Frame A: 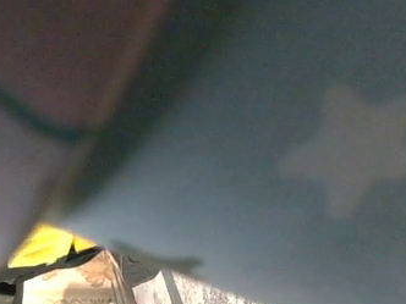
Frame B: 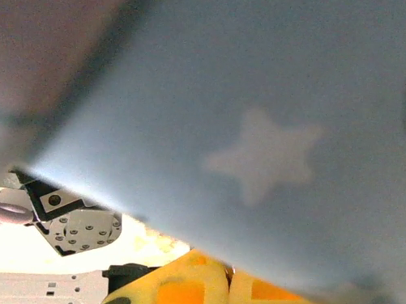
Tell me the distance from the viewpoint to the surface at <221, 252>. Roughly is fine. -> 6cm.
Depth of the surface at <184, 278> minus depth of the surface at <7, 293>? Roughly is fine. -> -30cm.
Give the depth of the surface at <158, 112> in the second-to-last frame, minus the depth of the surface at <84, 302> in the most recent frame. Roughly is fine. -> -36cm.
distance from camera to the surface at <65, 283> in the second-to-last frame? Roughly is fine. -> 71cm.
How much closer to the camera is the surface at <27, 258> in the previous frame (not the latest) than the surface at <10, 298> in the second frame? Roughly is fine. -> 24cm.
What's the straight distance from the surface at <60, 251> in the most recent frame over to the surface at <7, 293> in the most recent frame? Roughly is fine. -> 15cm.
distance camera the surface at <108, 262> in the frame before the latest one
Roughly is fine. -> 72cm.
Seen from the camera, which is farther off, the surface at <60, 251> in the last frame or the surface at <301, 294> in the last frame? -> The surface at <60, 251> in the last frame.
